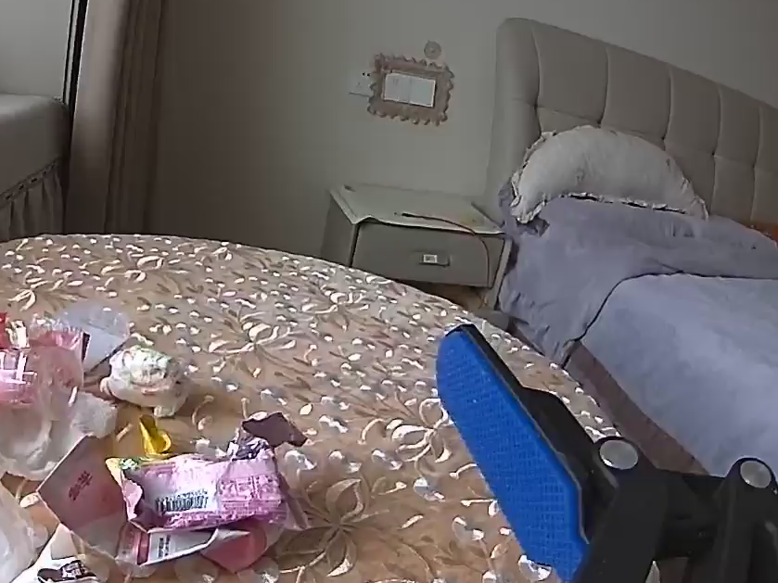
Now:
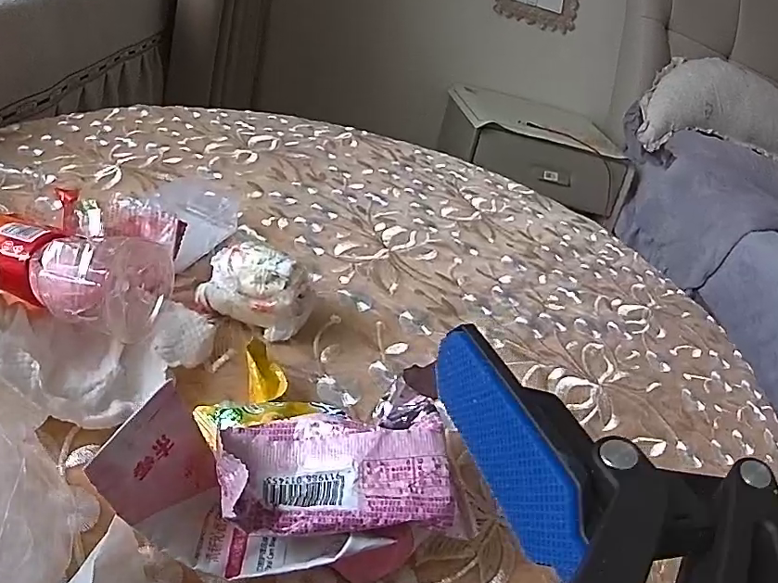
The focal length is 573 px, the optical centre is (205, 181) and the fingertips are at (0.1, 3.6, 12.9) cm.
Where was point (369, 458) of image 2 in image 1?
[223, 479]
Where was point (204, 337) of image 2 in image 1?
[109, 416]
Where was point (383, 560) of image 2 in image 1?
[243, 548]
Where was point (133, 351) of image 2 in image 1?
[58, 427]
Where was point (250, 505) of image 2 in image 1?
[146, 511]
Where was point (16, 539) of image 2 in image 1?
out of view
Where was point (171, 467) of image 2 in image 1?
[92, 493]
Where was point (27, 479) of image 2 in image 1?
out of view
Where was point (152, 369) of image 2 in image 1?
[73, 439]
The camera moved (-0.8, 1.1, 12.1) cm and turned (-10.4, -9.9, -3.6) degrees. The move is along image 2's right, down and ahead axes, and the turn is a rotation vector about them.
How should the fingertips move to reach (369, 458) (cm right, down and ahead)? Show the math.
Same point in image 1: (223, 479)
Lens distortion: too large to triangulate
Estimated depth ≈ 18.6 cm
Right of the camera ≈ 6.0 cm
Down from the camera ≈ 10.2 cm
Offset = (right, down, depth) - fingertips = (6.0, 10.2, 18.6) - (0.1, 3.6, 12.9) = (5.9, 6.6, 5.7) cm
Between the fingers? no
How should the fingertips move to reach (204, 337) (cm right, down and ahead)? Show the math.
Same point in image 1: (109, 416)
Lens distortion: too large to triangulate
Estimated depth ≈ 30.5 cm
Right of the camera ≈ -0.1 cm
Down from the camera ≈ 8.6 cm
Offset = (right, down, depth) - fingertips = (-0.1, 8.6, 30.5) - (0.1, 3.6, 12.9) = (-0.2, 5.0, 17.6) cm
Between the fingers? no
